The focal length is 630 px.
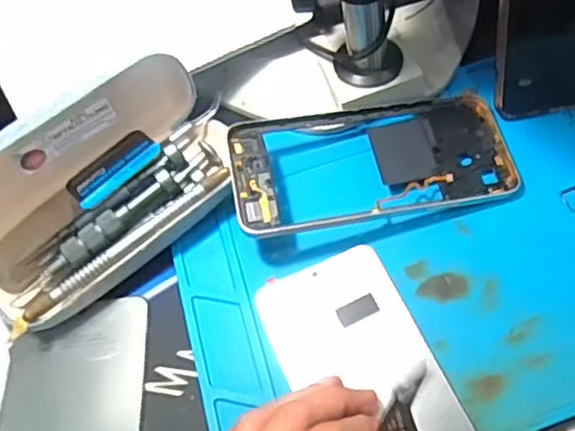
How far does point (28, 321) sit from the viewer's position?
0.351m

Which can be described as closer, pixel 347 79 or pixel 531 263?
pixel 531 263

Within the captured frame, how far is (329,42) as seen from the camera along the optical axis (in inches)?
16.32

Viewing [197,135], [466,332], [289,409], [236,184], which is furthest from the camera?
[197,135]

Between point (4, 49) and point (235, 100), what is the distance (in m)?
0.137

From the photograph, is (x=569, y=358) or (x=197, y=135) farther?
(x=197, y=135)

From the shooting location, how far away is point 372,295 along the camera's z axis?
0.346m

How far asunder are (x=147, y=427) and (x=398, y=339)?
0.136 m

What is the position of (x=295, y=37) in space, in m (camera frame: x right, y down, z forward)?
(0.006, -0.117, 0.417)

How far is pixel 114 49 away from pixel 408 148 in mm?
191

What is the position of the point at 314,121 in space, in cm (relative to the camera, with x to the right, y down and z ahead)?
(1.7, -5.8, 39.0)

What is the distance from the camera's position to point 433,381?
0.317 meters

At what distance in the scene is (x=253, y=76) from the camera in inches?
16.76

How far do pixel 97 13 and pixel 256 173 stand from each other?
0.149 metres

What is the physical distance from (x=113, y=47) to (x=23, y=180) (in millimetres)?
97

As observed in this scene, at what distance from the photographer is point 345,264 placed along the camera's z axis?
0.361 meters

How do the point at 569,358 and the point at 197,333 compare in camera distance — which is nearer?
the point at 569,358

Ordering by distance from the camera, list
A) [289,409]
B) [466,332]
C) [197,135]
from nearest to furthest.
[289,409] < [466,332] < [197,135]

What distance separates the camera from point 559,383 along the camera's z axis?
0.305m

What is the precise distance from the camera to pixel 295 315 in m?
0.350

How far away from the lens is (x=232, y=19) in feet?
1.329

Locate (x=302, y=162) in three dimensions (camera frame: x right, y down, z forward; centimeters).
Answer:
(1.0, -3.3, 40.2)

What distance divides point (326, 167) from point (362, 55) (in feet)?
0.237
